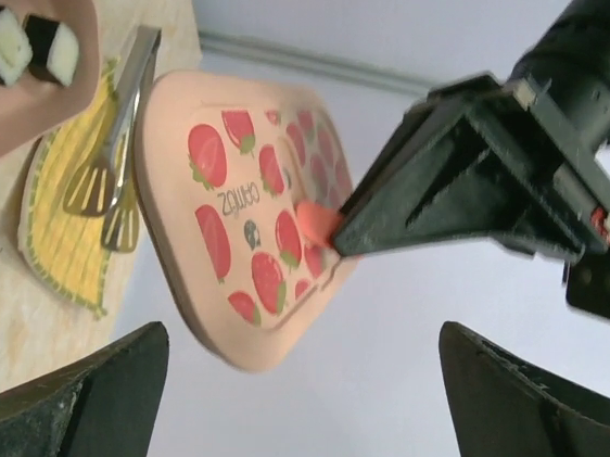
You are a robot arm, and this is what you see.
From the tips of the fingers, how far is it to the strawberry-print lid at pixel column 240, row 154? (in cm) 6.7 cm
